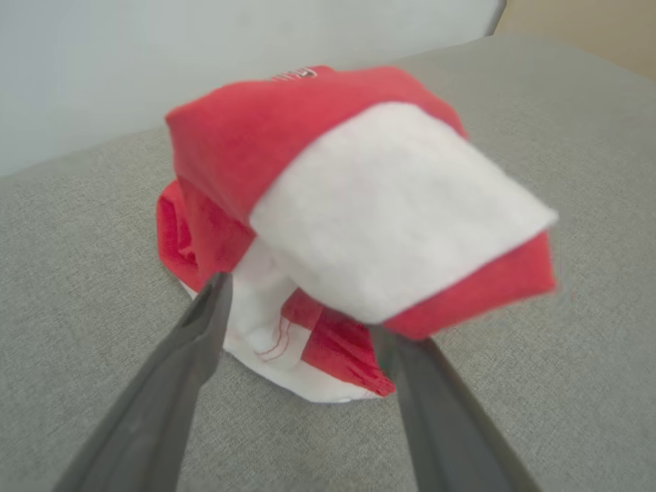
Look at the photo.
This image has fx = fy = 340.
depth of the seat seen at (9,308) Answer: 0.147 meters
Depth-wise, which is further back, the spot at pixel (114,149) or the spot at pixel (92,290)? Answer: the spot at pixel (114,149)
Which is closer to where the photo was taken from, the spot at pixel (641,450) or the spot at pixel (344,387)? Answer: the spot at pixel (344,387)
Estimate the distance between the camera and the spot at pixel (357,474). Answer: 0.133 meters
